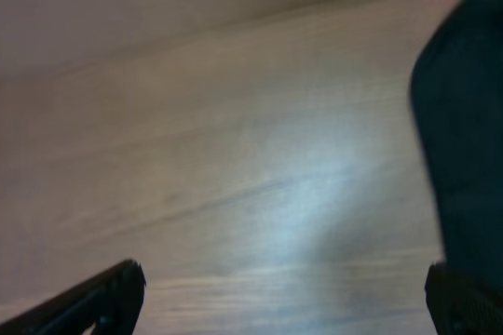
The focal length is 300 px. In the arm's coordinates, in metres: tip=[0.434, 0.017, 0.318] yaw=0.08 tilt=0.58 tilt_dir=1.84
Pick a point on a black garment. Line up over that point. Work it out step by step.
Black garment: pixel (498, 78)
Spot straight below the gripper: (314, 225)
Offset right in the picture ~ 0.242 m
Offset up in the picture ~ 0.191 m
Picture right, in the arm's axes = (cos(yaw), sin(yaw)) = (cos(0.08), sin(0.08)) = (0.997, 0.080)
Picture up, in the arm's axes = (-sin(yaw), cos(yaw)) = (-0.080, 0.997)
Move = offset right * picture right + offset up * picture up = 0.242 * (0.997, 0.080) + 0.191 * (-0.080, 0.997) = (0.226, 0.210) m
Target = tip + move = (0.434, 0.017) + (0.226, 0.210) = (0.660, 0.227) m
Distance to move = sqrt(0.226**2 + 0.210**2) = 0.309 m
Already lined up (within 0.02 m)? 0.309 >= 0.02, so no
